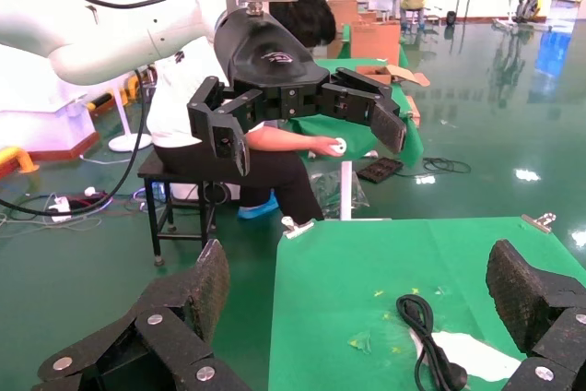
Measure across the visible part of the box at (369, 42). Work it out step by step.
True size ~ 27.4 cm
Edges: (351, 42), (399, 42)
Apparent size = 399 - 351 = 48 px
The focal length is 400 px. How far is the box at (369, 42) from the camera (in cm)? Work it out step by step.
Depth = focal length * true size / apparent size = 400 * 27.4 / 48 = 228.3 cm
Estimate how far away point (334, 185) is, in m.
2.465
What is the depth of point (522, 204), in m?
2.242
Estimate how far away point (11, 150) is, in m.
2.542
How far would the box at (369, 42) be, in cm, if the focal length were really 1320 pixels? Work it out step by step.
Depth = focal length * true size / apparent size = 1320 * 27.4 / 48 = 753.5 cm
